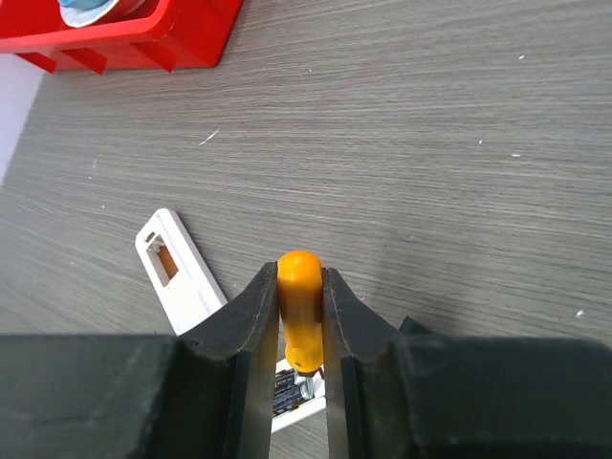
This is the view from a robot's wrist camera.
Depth check: which is nearer the camera, pixel x=593, y=192 or pixel x=61, y=80? pixel x=593, y=192
quick q: pixel x=542, y=251 farther from cam than pixel x=5, y=234? Answer yes or no. no
How far from the camera would you say pixel x=185, y=189 is, in cm? Leave out the unit. 34.9
